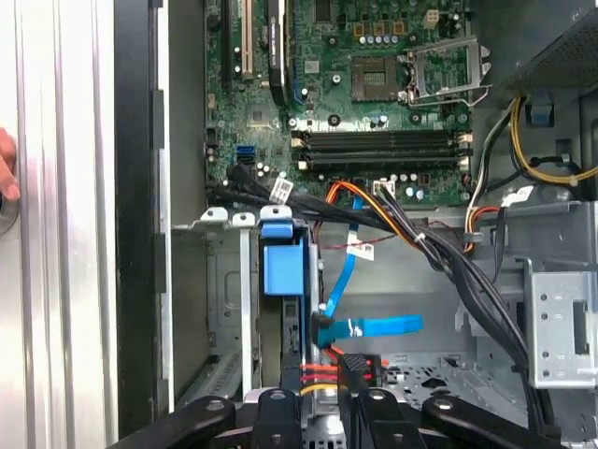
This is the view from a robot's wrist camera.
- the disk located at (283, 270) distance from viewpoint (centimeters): 20.1
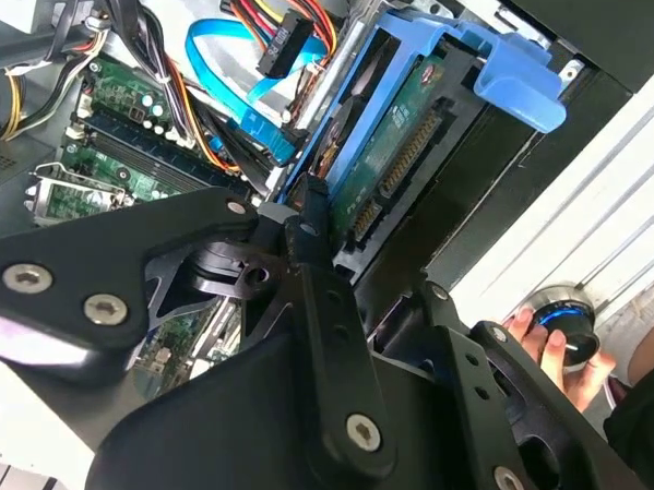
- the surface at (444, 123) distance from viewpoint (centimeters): 11.3
